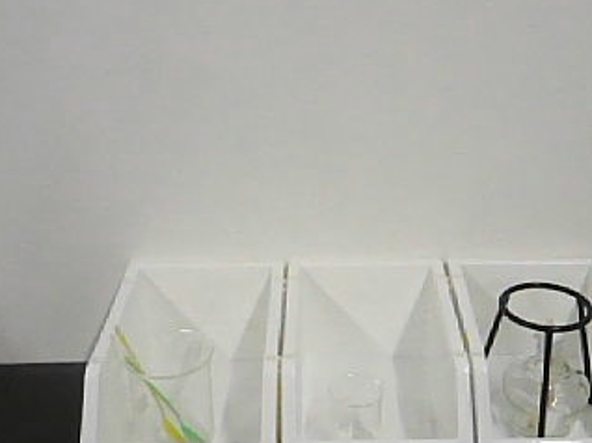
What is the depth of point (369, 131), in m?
0.861
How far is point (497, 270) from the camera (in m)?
0.910
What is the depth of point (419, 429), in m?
0.851
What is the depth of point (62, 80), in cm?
83.0
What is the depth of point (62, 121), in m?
0.847
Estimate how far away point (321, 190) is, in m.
0.885
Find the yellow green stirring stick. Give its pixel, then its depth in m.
(170, 419), 0.840 m
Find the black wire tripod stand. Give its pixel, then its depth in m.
(576, 326), 0.925 m
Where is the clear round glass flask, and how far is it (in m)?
(518, 414), 0.839 m
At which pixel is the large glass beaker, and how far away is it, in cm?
(161, 373), 91.9 cm
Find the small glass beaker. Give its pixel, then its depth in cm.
(358, 393), 88.0 cm
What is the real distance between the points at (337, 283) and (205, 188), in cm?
16.0
